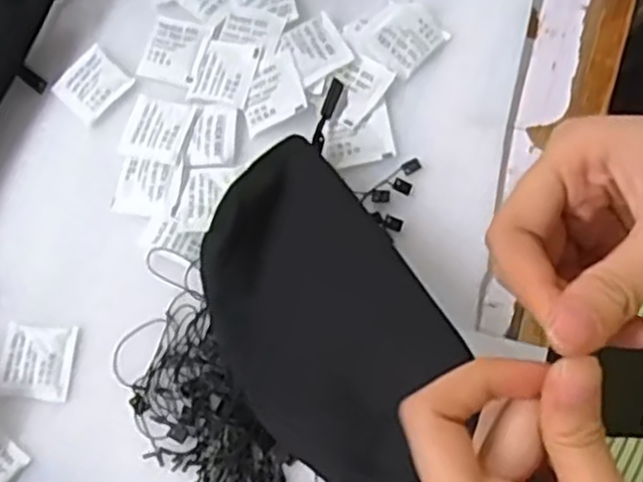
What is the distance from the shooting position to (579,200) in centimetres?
24.4

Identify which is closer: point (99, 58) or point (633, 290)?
point (633, 290)

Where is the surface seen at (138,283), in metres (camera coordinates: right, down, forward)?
(-0.103, 0.024, 0.423)

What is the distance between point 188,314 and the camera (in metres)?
0.41

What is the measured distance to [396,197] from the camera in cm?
41.5

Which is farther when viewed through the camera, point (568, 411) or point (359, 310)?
point (359, 310)

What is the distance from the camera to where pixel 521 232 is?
0.784 ft

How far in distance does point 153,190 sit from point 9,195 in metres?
0.09

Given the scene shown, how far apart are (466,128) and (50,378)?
27.1 cm

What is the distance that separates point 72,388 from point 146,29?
22.1 cm

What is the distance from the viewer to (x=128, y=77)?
1.488ft

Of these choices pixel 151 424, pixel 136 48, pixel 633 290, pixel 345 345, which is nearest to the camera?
pixel 633 290

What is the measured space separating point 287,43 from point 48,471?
0.27 m

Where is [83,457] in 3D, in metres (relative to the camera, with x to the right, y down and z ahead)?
(-0.127, 0.115, 0.405)

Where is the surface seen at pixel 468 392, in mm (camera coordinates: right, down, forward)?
(45, 47, 231)

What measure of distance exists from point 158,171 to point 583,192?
0.868ft

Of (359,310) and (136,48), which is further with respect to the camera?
(136,48)

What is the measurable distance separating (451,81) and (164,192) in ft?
0.59

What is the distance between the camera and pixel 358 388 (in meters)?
0.34

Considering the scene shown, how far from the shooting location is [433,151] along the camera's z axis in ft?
1.38

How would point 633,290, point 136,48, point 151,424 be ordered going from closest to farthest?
1. point 633,290
2. point 151,424
3. point 136,48

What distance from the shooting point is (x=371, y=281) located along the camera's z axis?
0.36 metres

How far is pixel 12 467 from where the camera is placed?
0.41 metres
